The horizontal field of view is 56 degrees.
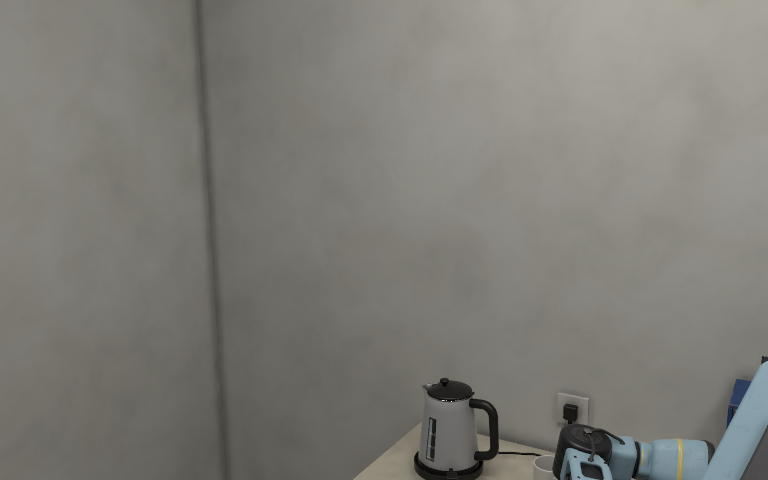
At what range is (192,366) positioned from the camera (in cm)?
247.6

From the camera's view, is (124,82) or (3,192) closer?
(3,192)

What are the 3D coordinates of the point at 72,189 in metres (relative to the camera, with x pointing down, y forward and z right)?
(-0.140, 2.010, -0.862)

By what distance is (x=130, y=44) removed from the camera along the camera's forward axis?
2.131 metres

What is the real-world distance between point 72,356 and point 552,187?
1.408 metres

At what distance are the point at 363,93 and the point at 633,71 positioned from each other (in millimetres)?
748

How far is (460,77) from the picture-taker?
1919 millimetres

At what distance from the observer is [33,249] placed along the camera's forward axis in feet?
6.317

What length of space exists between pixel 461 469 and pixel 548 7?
1.161m

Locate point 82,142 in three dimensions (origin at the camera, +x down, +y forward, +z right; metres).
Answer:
(-0.272, 2.023, -0.840)

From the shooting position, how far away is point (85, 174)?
2.041 m

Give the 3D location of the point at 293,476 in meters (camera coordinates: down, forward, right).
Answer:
(0.815, 2.501, -0.312)

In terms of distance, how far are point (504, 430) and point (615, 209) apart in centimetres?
70.6

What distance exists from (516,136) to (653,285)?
1.645 ft

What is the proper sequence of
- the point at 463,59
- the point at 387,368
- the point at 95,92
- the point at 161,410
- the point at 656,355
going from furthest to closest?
the point at 161,410
the point at 387,368
the point at 95,92
the point at 463,59
the point at 656,355

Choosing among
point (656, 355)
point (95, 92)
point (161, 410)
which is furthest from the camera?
point (161, 410)

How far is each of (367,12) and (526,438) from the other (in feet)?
4.149

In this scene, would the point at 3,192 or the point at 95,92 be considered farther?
the point at 95,92

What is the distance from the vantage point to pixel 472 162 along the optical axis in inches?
76.60

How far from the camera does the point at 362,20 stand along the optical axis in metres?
2.037

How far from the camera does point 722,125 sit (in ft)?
5.318

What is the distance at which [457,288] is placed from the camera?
80.29 inches
